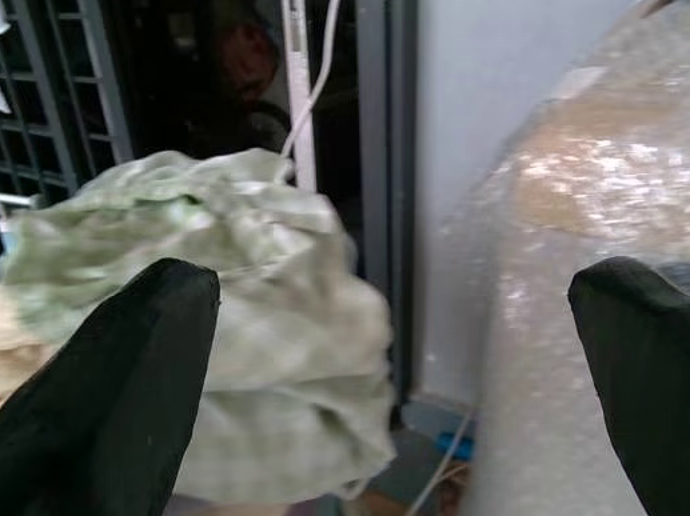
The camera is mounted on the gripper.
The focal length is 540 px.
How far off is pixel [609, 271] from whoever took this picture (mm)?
95
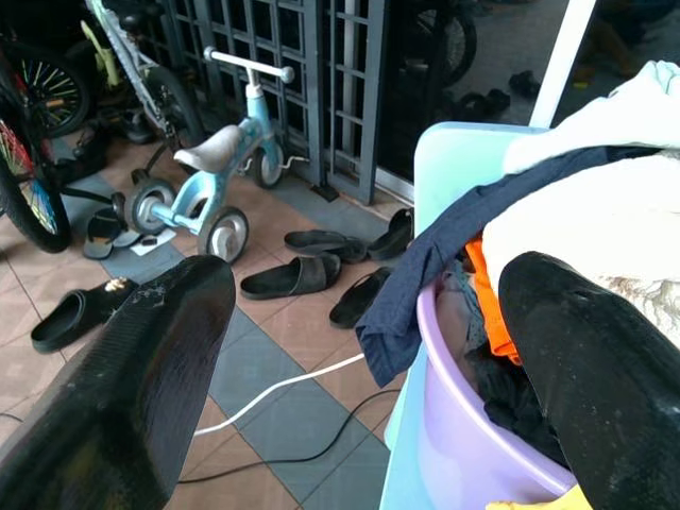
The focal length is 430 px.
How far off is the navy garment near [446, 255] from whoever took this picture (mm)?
334
